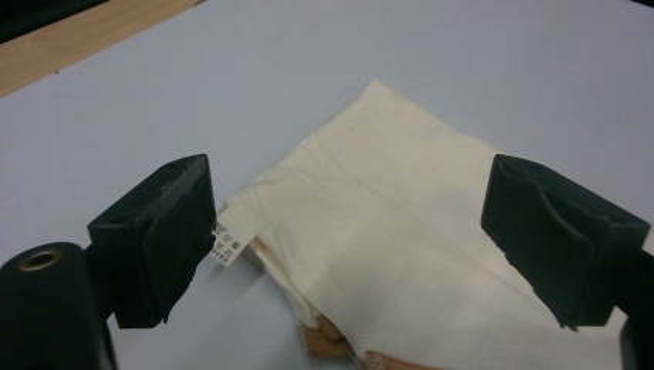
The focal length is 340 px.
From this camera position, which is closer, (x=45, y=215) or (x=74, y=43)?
(x=45, y=215)

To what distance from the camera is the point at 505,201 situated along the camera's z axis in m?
0.09

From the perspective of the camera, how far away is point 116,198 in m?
0.18

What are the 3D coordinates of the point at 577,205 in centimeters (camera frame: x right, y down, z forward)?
(5.1, 0.4, 6.8)

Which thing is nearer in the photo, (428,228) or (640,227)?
(640,227)

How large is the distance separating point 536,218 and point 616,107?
22.7 centimetres

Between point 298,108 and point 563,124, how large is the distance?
178 millimetres

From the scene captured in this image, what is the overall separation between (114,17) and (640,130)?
1.412ft

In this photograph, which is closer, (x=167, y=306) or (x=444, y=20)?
(x=167, y=306)

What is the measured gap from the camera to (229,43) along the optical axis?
26.2 centimetres

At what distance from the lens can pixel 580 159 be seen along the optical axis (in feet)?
0.68

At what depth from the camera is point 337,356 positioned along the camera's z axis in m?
0.14

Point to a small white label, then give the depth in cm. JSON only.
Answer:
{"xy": [230, 244], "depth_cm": 15.0}

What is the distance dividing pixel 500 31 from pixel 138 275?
0.32 m

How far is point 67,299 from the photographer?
2.14 inches

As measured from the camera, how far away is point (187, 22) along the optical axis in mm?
276

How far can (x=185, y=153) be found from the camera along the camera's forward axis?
0.660 ft

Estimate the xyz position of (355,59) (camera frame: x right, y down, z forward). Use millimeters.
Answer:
(22, -96, 254)
